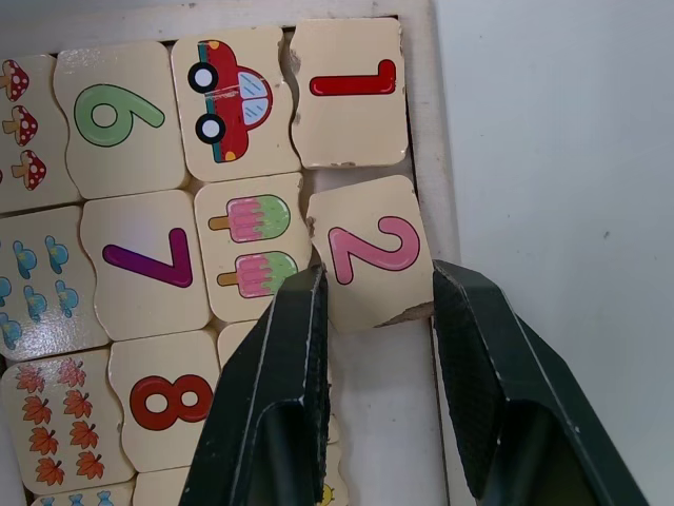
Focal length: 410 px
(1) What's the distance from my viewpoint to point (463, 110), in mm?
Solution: 106
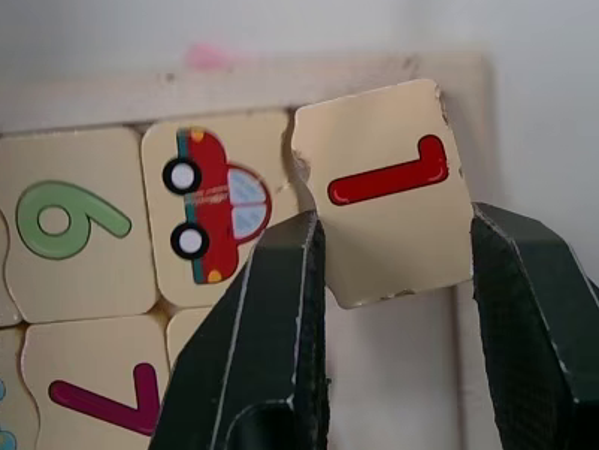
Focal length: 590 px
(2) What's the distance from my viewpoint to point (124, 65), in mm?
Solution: 108
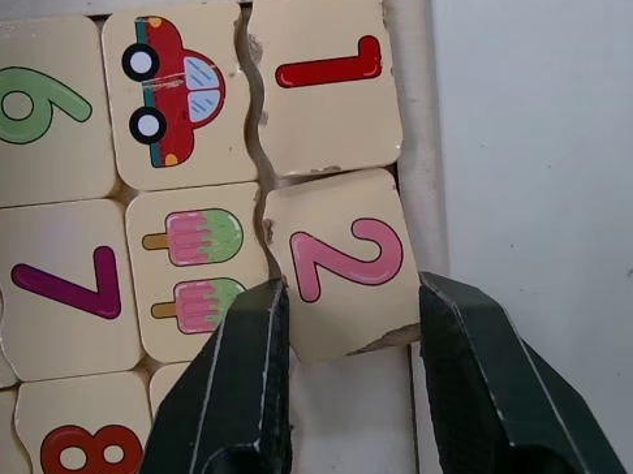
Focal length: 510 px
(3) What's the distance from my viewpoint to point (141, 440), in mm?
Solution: 104
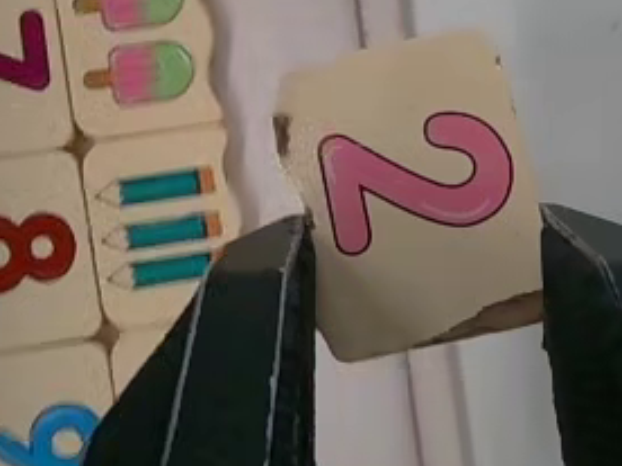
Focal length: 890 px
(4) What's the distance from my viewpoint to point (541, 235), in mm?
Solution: 96
